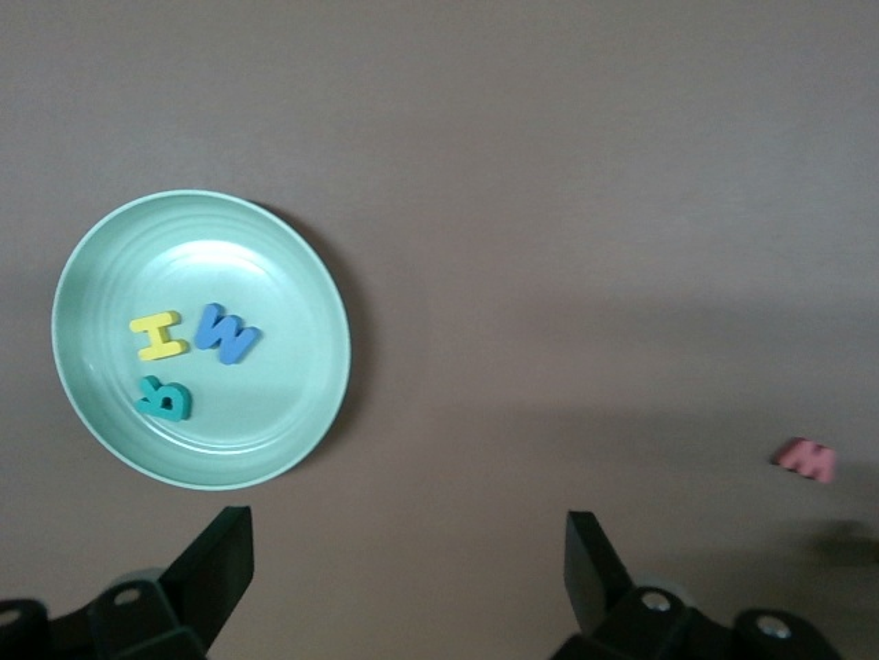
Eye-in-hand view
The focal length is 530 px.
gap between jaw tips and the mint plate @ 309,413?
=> About 21.6 cm.
